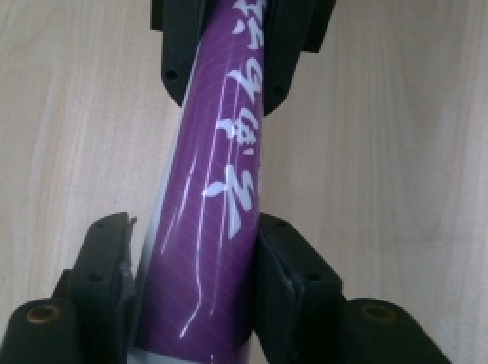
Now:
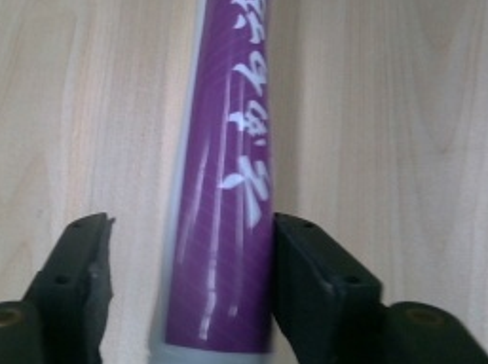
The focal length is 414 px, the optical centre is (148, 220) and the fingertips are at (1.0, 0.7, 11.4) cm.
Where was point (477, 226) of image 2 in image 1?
[463, 322]
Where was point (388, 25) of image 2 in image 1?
[374, 99]
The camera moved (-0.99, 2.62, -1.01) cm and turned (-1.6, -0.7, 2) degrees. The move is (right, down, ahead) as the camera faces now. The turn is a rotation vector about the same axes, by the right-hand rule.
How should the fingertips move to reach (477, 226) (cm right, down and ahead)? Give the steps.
Same point in image 1: (463, 322)
Lens distortion: small
Corrected for the turn = (463, 322) rotated by (1.6, 0.7, -2) degrees = (472, 300)
Disparity in y = 300 - 226 = 74 px
Pixels from centre = 300 - 220 = 80 px
Depth = (focal length · move down - pixels from centre · move ahead) / disparity = (414 · 2.62 - 80 · (-1.01)) / 74 = (1084.68 - (-80.8)) / 74 = 1165.48 / 74 = 15.7 cm
Right of the camera = (x - centre x) · depth / focal length = (477 - 148) · 15.7 / 414 = 12.5 cm
Down from the camera = (y - centre y) · depth / focal length = (226 - 220) · 15.7 / 414 = 0.2 cm
From the fingertips = (right, down, depth) - fingertips = (12.5, 0.2, 15.7) - (1.0, 0.7, 11.4) = (11.5, -0.5, 4.3) cm
If I closed now, would that point be between the fingertips? no
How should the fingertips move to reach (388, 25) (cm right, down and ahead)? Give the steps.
Same point in image 1: (374, 99)
Lens distortion: small
Corrected for the turn = (374, 99) rotated by (1.6, 0.7, -2) degrees = (378, 77)
Disparity in y = 77 - 25 = 52 px
Pixels from centre = 77 - 220 = -143 px
Depth = (focal length · move down - pixels from centre · move ahead) / disparity = (414 · 2.62 - (-143) · (-1.01)) / 52 = (1084.68 - 144.43) / 52 = 940.25 / 52 = 18.1 cm
Right of the camera ≈ 10.7 cm
Down from the camera ≈ -8.6 cm
From the fingertips = (right, down, depth) - fingertips = (10.7, -8.6, 18.1) - (1.0, 0.7, 11.4) = (9.7, -9.3, 6.7) cm
If I closed now, would that point be between the fingertips? no
